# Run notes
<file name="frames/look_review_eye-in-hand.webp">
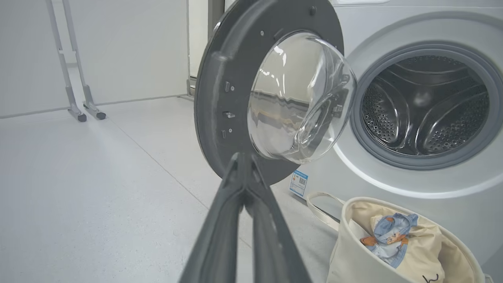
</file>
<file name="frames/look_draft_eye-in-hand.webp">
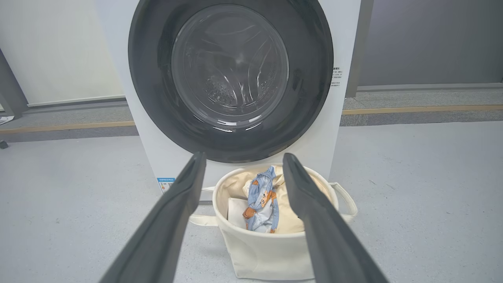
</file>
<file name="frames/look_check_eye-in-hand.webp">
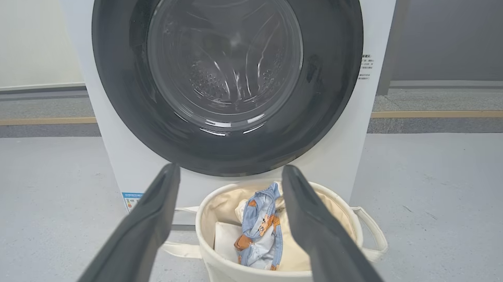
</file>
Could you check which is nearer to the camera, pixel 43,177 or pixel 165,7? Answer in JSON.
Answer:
{"answer": "pixel 165,7"}
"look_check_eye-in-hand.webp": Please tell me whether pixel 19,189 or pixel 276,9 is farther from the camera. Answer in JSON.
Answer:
{"answer": "pixel 19,189"}
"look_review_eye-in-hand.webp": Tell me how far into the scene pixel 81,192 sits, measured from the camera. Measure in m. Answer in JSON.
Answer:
{"answer_m": 0.809}
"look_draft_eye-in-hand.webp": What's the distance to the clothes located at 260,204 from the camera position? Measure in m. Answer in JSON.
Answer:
{"answer_m": 0.506}
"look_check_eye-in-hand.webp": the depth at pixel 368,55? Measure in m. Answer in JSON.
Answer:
{"answer_m": 0.490}
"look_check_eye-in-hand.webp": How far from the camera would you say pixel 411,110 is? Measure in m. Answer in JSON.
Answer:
{"answer_m": 1.273}
